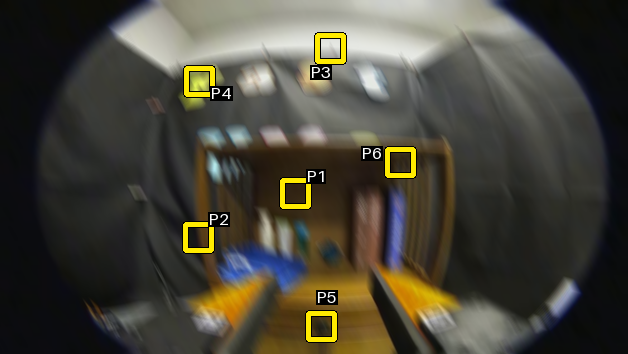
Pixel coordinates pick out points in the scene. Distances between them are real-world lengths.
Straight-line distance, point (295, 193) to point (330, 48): 139.6 centimeters.
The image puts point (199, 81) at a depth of 113.9 centimeters.
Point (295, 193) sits 70.7 centimeters from the camera.
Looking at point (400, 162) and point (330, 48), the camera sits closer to point (400, 162).
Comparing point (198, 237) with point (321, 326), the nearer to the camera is point (321, 326).
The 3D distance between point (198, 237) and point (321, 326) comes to 101.9 centimeters.
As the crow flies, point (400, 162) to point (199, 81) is 148.7 centimeters.
